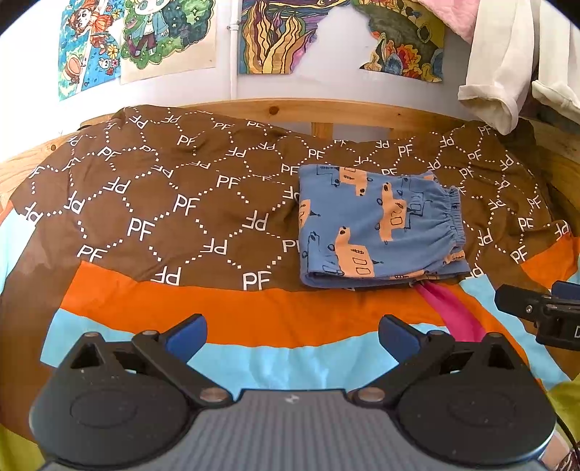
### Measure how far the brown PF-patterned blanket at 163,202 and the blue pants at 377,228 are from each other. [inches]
Around 10.7 in

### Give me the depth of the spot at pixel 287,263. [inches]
Around 12.2 in

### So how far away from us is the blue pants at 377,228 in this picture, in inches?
Around 12.6 in

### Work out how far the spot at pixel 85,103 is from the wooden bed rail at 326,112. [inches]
Around 25.8 in

